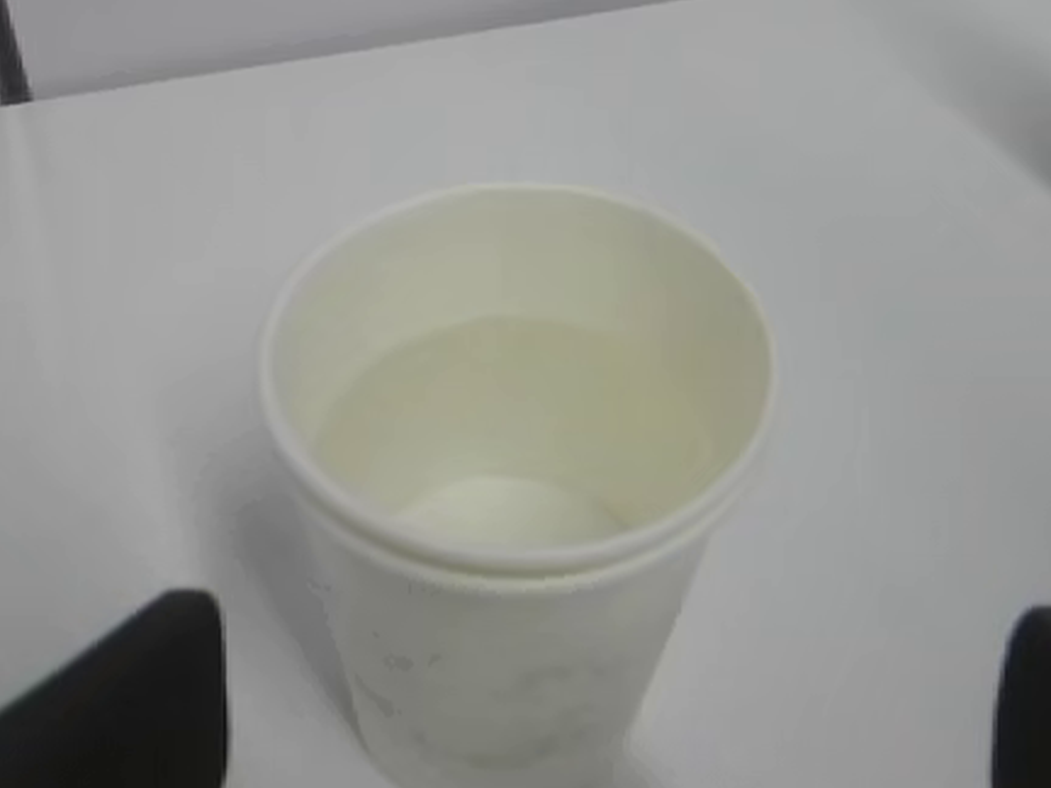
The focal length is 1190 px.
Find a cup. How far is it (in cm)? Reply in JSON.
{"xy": [519, 378], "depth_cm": 21.2}
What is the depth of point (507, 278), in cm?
19.5
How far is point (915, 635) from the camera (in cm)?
23.4
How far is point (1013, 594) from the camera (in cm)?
24.3
